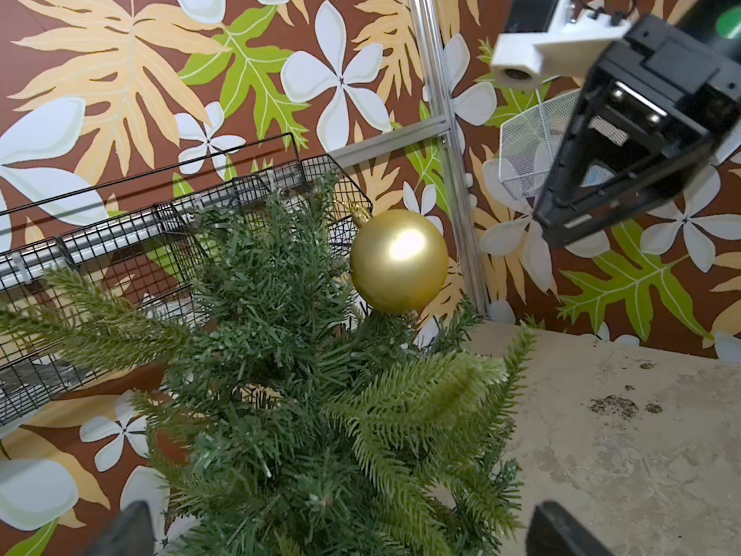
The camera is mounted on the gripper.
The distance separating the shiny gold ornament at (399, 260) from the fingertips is 6.1 inches.
